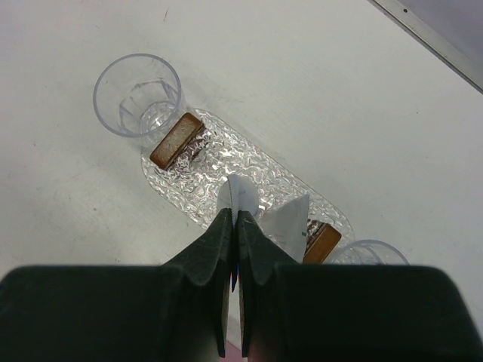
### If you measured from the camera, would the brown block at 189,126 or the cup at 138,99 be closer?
The brown block is nearer.

